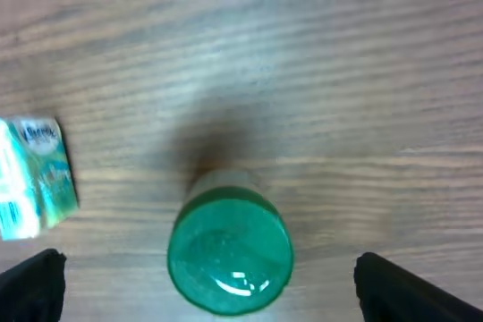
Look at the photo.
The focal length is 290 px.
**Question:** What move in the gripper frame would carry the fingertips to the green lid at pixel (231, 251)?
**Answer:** right: 0.2 inches, then down: 0.9 inches, then forward: 1.2 inches

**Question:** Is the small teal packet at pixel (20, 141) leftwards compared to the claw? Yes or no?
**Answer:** yes

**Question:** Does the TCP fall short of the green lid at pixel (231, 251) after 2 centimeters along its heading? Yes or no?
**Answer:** yes

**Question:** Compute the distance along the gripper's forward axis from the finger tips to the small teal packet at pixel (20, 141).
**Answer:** ~3.7 inches

